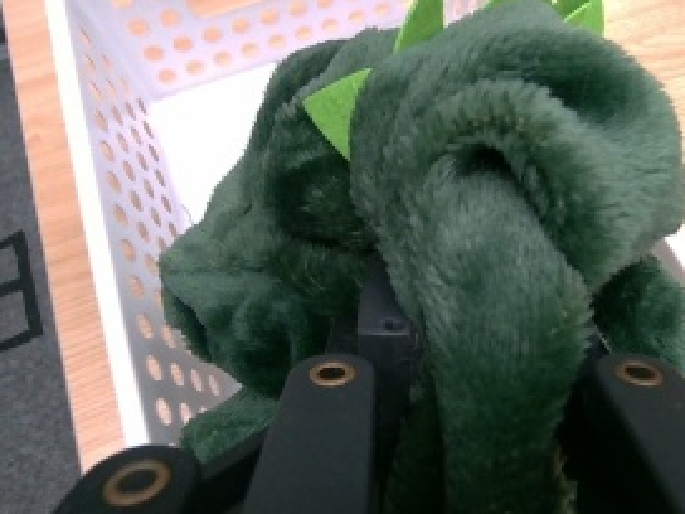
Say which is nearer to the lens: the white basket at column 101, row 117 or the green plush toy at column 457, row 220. green plush toy
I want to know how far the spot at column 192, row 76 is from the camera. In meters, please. 0.280
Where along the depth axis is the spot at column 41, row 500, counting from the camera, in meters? 0.813
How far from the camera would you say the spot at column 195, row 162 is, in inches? 10.7
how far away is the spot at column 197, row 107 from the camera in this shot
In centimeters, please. 28.3
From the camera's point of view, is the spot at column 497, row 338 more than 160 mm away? nope
